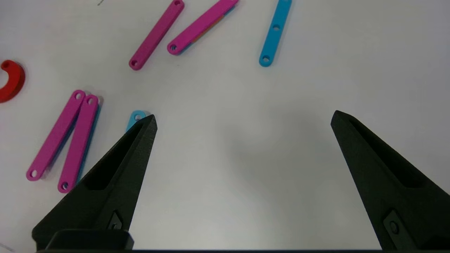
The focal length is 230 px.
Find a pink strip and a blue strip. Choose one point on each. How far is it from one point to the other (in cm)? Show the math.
Pink strip: pixel (49, 148), depth ≈ 29.2 cm
Blue strip: pixel (282, 11), depth ≈ 31.5 cm
Difference across the image ≈ 35.8 cm
Depth difference = 31.5 - 29.2 = 2.3 cm
Straight-line distance = sqrt(difference across the image^2 + depth difference^2) = sqrt(35.8^2 + 2.3^2) = 35.9 cm
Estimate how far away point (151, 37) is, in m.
0.324
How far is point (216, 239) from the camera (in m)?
0.255
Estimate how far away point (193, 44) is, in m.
0.324
